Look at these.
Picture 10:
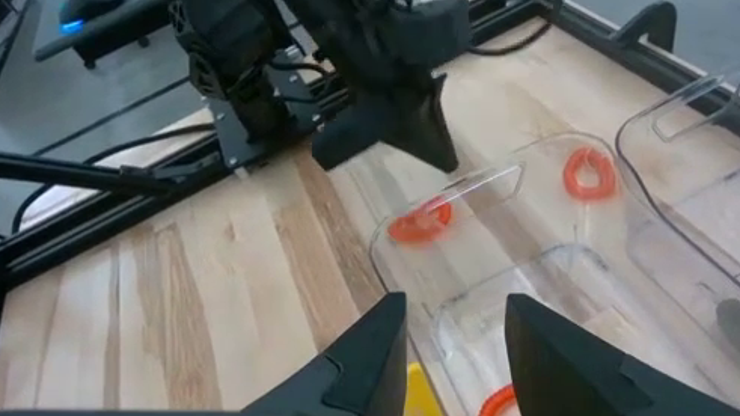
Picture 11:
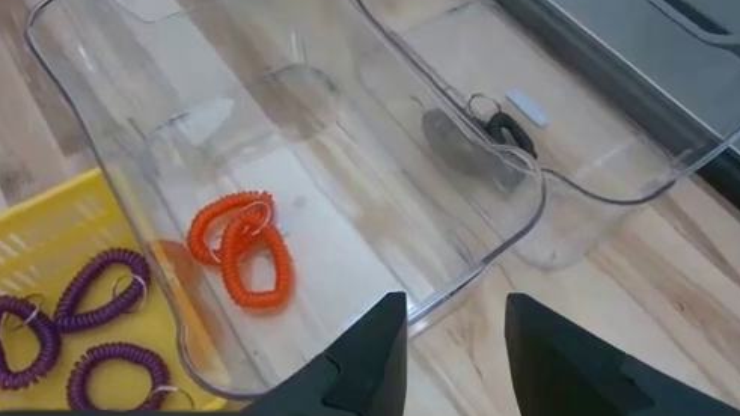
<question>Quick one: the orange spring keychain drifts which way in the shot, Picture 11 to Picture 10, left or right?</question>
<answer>right</answer>
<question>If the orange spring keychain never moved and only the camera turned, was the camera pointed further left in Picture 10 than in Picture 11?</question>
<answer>yes</answer>
